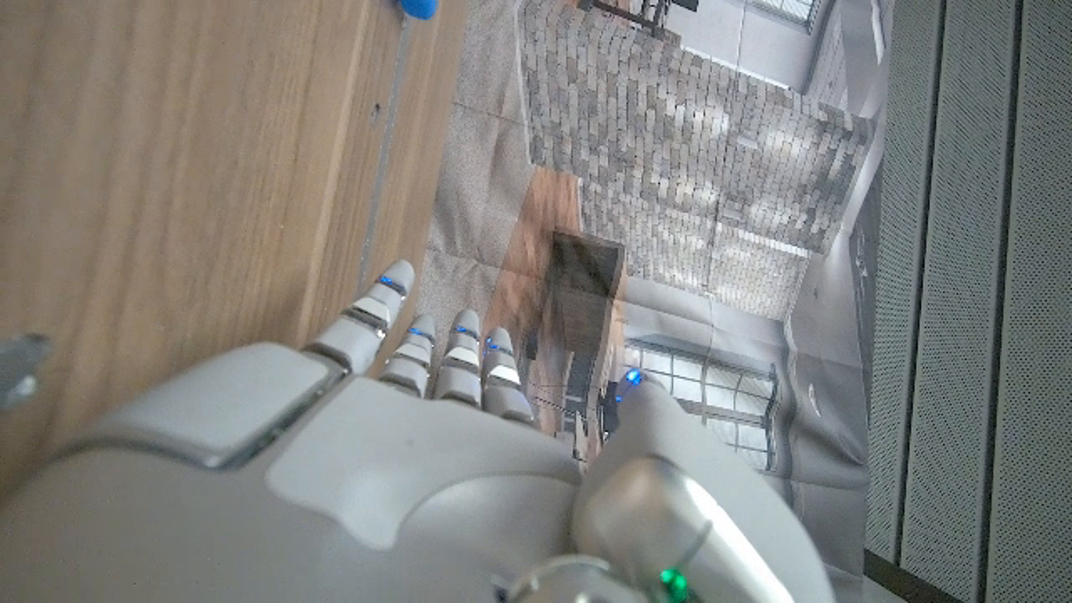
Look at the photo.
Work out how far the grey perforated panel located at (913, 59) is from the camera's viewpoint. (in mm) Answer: Maybe 1361 millimetres.
